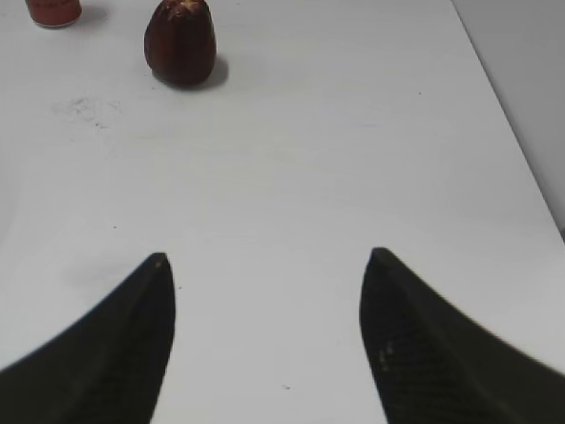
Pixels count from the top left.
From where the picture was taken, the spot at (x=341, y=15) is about 57 cm away.
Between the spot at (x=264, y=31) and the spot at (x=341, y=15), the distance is 10 cm.
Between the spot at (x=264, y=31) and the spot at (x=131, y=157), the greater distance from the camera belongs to the spot at (x=264, y=31).
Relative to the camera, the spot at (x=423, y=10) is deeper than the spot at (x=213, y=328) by 26 cm.
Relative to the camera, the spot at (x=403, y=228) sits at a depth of 37 cm.
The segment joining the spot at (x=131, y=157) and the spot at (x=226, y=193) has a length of 10 cm.
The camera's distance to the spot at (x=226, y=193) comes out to 39 cm.
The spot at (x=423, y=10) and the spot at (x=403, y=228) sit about 35 cm from each other.
